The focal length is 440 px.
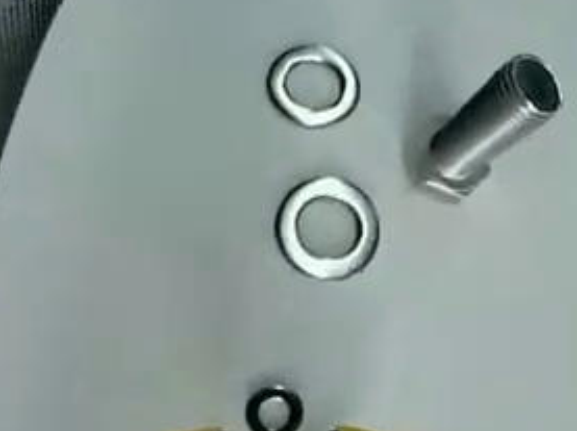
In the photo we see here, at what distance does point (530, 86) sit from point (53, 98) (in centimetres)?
16.8

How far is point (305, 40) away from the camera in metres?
0.172

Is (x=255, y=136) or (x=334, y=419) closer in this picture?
(x=334, y=419)

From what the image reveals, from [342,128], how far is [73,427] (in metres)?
0.149

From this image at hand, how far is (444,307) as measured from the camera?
6.00 inches

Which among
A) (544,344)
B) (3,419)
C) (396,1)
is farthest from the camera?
(396,1)

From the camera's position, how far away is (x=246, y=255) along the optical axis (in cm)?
15.1

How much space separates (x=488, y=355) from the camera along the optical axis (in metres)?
0.150

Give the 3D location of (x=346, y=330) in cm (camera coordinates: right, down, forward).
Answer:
(2.0, 3.9, 14.8)

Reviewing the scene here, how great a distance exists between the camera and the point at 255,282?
149 millimetres

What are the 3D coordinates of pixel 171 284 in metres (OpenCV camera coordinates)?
(-0.040, 0.023, 0.146)

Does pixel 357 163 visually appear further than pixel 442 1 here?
No

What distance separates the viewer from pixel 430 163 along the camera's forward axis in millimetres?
154

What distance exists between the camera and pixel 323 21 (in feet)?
0.575

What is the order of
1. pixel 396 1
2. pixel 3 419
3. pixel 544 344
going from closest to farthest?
1. pixel 3 419
2. pixel 544 344
3. pixel 396 1

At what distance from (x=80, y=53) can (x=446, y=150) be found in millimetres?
150

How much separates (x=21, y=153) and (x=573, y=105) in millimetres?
250

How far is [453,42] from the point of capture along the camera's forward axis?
0.180 m

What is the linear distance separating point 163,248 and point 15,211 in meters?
0.063

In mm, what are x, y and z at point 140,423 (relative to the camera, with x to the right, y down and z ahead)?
(-50, 72, 134)

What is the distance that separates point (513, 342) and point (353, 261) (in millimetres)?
74

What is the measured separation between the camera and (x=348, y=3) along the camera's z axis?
7.05 inches
